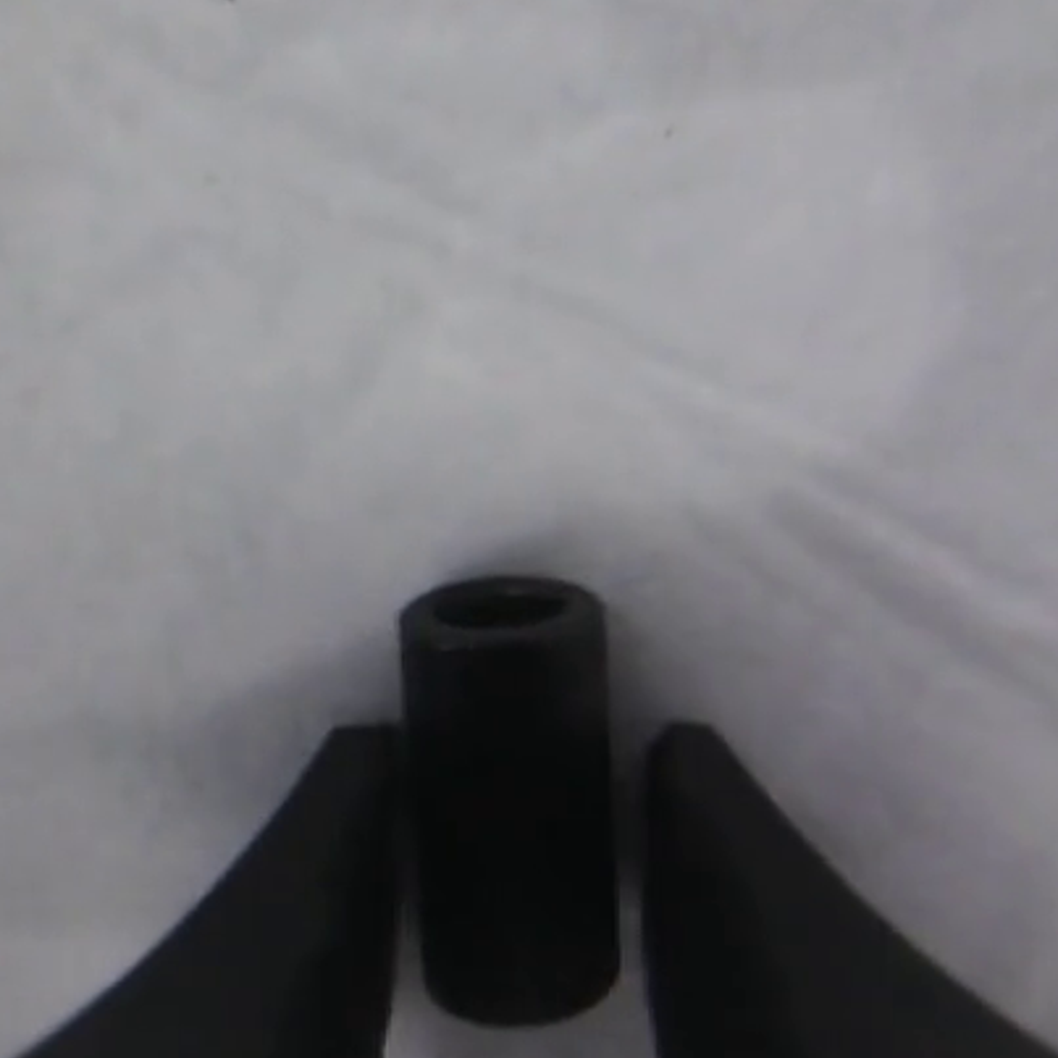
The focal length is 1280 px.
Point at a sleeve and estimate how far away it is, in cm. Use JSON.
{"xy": [510, 799], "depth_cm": 10.0}
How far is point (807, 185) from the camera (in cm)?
10.9
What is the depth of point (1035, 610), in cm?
11.8
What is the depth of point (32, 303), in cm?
10.8
